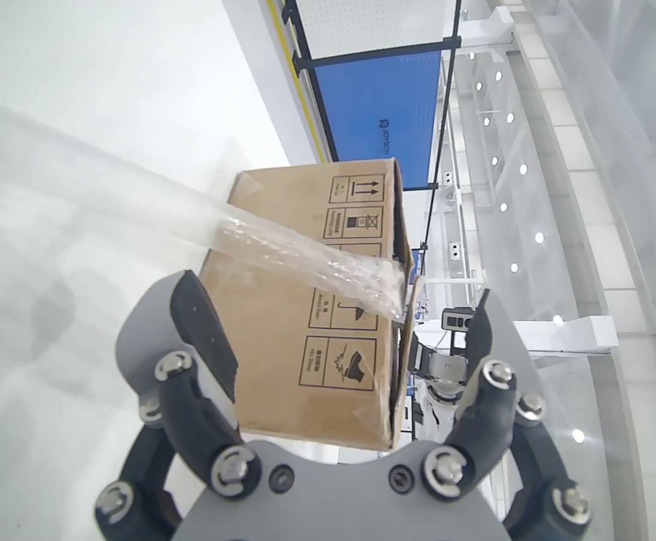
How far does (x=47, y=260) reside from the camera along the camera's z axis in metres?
0.141

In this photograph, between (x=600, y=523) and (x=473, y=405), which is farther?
(x=600, y=523)

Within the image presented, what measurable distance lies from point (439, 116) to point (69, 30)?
2.772 m

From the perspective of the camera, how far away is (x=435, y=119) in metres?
2.402

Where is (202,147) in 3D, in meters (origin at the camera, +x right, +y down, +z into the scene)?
(-0.111, -0.108, 0.256)

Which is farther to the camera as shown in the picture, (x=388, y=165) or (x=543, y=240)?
(x=543, y=240)

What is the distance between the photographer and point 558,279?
5168 mm

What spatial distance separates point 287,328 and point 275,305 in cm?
2.2

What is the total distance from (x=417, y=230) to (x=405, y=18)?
2.389 metres

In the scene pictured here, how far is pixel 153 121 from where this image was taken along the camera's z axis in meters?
0.205

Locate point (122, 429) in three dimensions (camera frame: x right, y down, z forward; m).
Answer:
(-0.130, 0.100, 0.176)

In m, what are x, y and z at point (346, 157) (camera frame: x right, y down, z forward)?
(0.188, -1.134, 2.875)

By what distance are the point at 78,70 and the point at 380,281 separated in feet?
0.700

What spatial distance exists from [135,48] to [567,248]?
667.3 centimetres

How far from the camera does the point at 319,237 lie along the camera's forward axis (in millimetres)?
245

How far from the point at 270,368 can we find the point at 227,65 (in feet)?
0.966

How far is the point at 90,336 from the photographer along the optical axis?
0.161 metres

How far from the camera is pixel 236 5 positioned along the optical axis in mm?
1381

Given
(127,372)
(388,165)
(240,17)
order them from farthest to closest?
(240,17) → (388,165) → (127,372)

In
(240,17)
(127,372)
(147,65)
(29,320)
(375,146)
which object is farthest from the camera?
(375,146)

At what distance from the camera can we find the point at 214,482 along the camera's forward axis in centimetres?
5.5

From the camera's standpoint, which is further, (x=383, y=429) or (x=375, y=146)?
(x=375, y=146)

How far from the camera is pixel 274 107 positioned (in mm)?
1823
